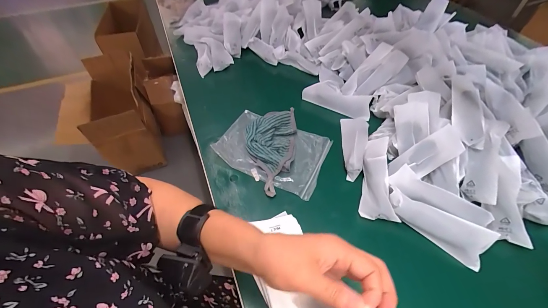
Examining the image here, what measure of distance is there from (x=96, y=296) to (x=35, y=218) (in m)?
0.07

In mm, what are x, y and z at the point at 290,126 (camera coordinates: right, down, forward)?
(36, -59, 545)

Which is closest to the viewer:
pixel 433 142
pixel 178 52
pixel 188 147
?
pixel 433 142

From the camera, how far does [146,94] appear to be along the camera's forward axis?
134.1cm

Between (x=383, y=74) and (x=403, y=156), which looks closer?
(x=403, y=156)

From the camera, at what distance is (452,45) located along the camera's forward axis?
22.96 inches

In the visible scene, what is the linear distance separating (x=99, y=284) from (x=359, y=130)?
0.46 metres

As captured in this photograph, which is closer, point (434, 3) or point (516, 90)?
point (516, 90)

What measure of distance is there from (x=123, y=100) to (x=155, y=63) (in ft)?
0.93

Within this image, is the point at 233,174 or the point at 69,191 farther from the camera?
the point at 233,174

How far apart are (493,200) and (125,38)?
5.470 feet

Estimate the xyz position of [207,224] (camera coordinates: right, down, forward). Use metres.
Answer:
(-0.076, 0.080, 0.290)

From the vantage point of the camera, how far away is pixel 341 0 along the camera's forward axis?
0.89m

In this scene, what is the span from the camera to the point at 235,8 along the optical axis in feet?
2.58

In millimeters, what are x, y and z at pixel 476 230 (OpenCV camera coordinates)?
(287, 109, 364)

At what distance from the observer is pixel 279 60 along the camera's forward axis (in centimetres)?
69.6

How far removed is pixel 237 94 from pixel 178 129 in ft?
2.66

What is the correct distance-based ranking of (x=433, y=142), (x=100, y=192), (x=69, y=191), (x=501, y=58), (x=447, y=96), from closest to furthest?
(x=69, y=191) < (x=100, y=192) < (x=433, y=142) < (x=447, y=96) < (x=501, y=58)

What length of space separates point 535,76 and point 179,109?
1.35m

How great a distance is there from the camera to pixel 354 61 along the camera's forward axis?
2.092ft

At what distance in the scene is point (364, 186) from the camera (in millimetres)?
449

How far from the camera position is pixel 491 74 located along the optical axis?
1.775 feet

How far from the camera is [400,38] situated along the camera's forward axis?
0.60 meters
